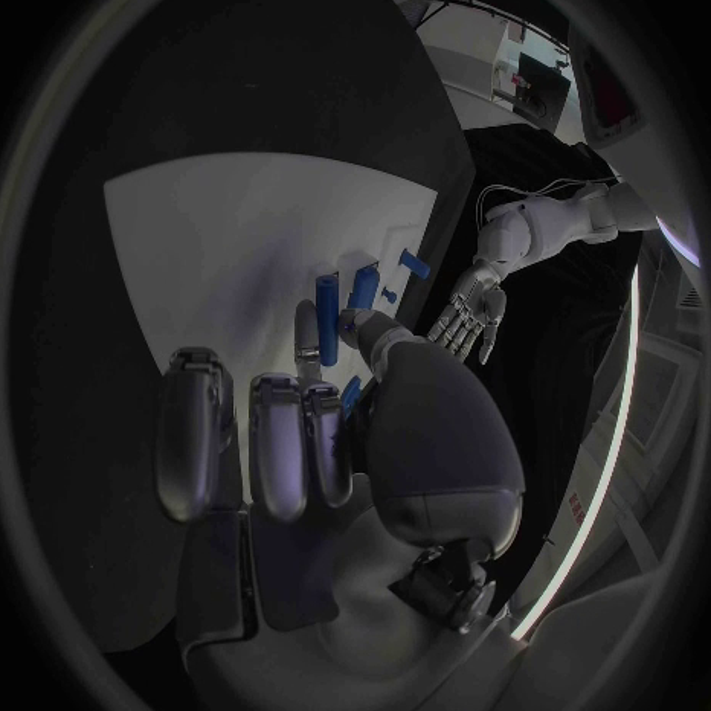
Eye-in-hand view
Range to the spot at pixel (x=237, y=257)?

About 4.0 inches.

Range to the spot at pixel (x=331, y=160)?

About 4.8 inches.

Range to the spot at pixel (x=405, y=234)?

About 11.1 inches.

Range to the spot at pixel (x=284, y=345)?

About 7.1 inches.

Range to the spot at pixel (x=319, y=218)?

About 5.6 inches.

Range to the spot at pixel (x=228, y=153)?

About 2.7 inches.

